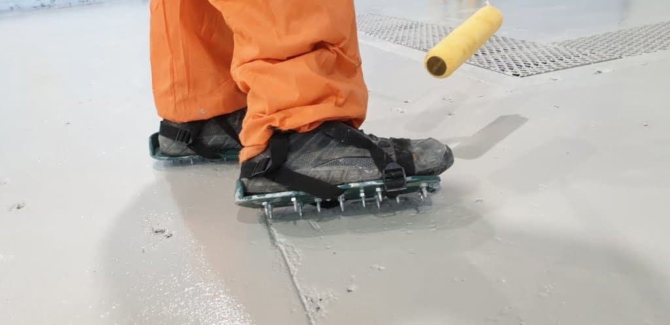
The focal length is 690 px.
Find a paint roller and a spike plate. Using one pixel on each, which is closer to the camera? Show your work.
Paint roller: at (463, 42), depth: about 118.8 cm
Spike plate: at (347, 194), depth: about 98.7 cm
Comparison: 98.7 < 118.8
Answer: spike plate
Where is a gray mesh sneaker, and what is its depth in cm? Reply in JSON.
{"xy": [338, 159], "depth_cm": 97.2}
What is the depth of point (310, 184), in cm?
95.8
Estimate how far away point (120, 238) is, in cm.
99.5
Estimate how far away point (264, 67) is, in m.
0.94
